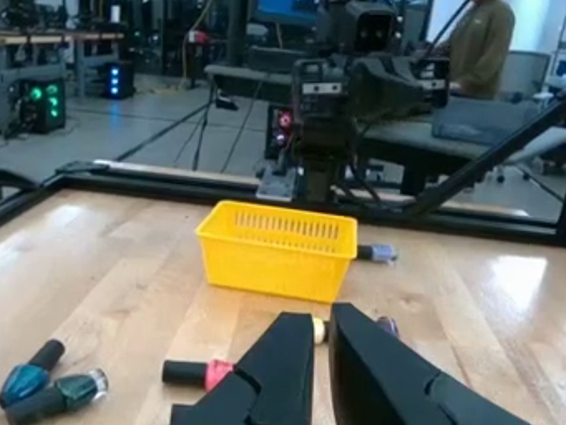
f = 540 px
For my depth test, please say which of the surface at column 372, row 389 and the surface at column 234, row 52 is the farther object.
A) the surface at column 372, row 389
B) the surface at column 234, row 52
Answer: B
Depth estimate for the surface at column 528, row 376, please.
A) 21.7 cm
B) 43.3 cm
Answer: B
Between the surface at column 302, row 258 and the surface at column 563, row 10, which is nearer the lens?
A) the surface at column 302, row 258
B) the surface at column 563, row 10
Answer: A
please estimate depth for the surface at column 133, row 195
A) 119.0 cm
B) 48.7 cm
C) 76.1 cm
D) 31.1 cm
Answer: C
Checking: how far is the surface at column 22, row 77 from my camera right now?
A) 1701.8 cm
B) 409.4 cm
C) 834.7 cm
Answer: B
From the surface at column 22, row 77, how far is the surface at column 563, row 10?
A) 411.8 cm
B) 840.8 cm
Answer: A
